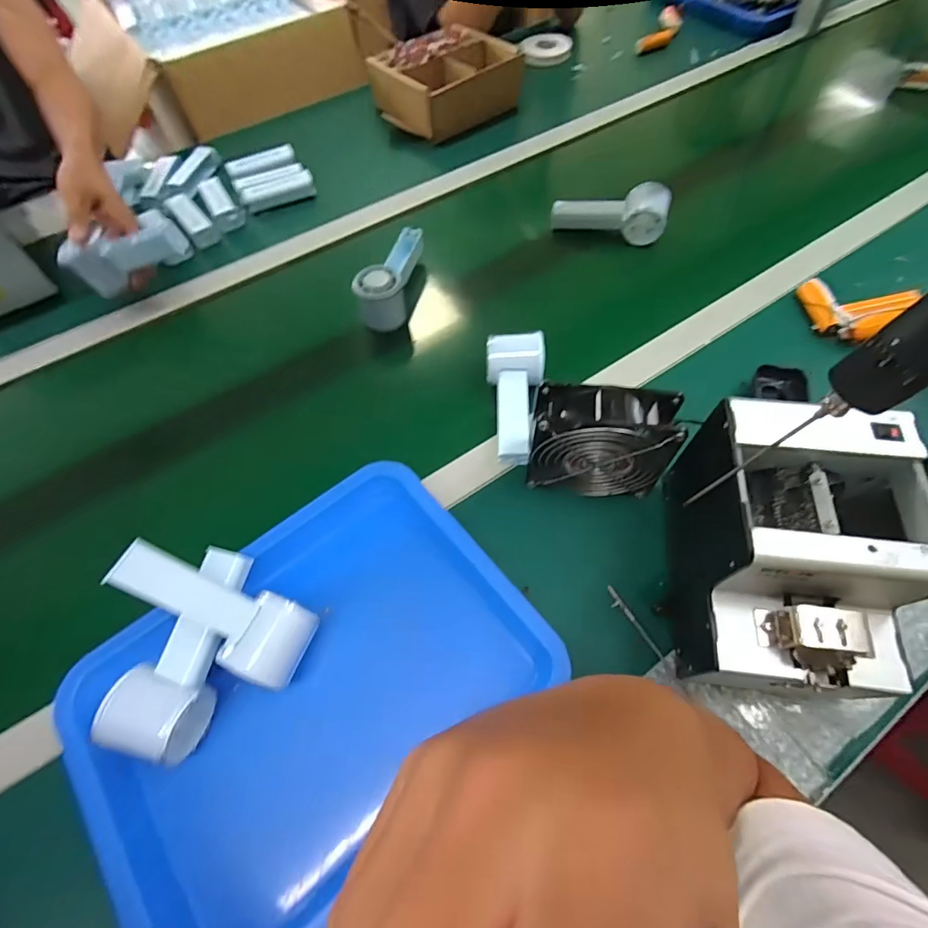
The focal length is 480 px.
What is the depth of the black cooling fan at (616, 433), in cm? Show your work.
Endpoints: (531, 438), (686, 438)
True size ≈ 13.6 cm
Size in the image = 686 - 531 = 155 px
Depth = focal length × true size / size in the image = 480 × 13.6 / 155 = 42.1 cm
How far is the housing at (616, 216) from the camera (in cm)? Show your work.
Endpoints: (550, 212), (669, 212)
True size ≈ 16.5 cm
Size in the image = 669 - 550 = 119 px
Depth = focal length × true size / size in the image = 480 × 16.5 / 119 = 66.6 cm
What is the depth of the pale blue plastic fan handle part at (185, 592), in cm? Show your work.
Endpoints: (112, 566), (303, 657)
True size ≈ 16.3 cm
Size in the image = √((303 - 112)² + (657 - 566)²) = 212 px
Depth = focal length × true size / size in the image = 480 × 16.3 / 212 = 36.9 cm
